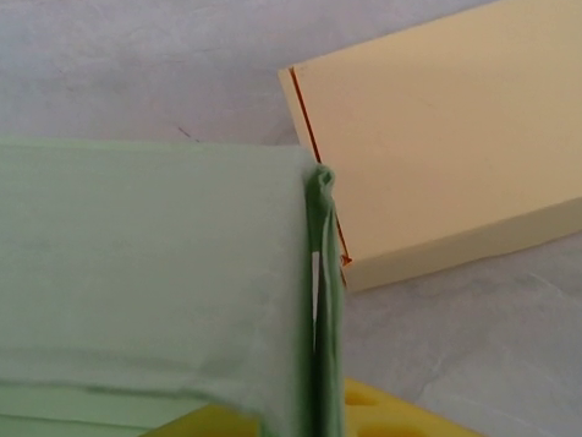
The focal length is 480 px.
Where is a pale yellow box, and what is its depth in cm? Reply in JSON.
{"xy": [519, 121], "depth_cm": 19.2}
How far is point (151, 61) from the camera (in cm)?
30.0
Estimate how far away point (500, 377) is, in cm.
19.8
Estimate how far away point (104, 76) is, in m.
0.303
